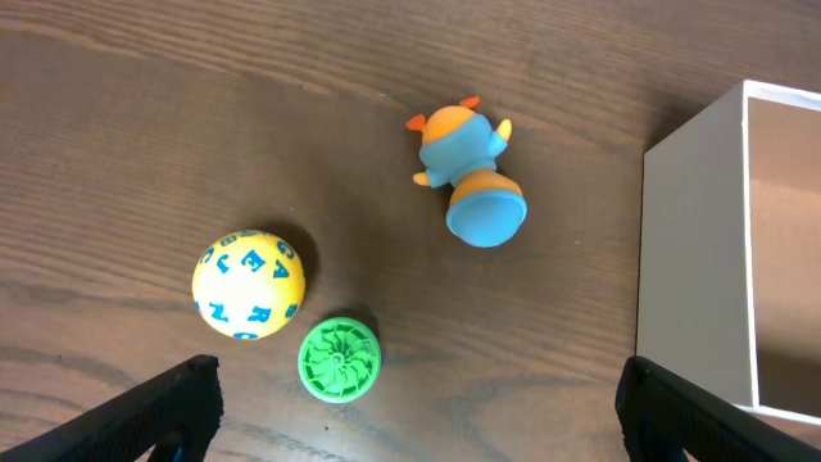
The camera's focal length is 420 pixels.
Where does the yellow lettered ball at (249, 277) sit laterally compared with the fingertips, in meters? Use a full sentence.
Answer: The sideways correction needed to align the end effector with the yellow lettered ball at (249, 277) is 0.092 m left.
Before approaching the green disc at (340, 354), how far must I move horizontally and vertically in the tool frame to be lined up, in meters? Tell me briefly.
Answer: Shift 0.045 m left and 0.110 m down.
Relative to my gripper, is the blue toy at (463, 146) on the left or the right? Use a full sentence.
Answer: The lateral correction needed for the blue toy at (463, 146) is to the right.
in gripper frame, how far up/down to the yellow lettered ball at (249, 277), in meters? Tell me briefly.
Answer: The gripper should go 0.053 m down.
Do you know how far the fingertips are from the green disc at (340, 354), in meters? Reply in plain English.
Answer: Straight-line range from the fingertips to the green disc at (340, 354): 0.175 m.
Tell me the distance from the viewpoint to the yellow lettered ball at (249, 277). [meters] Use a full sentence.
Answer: The camera is separated from the yellow lettered ball at (249, 277) by 0.233 m.
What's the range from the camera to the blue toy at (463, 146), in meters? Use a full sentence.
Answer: The range from the camera to the blue toy at (463, 146) is 0.284 m.
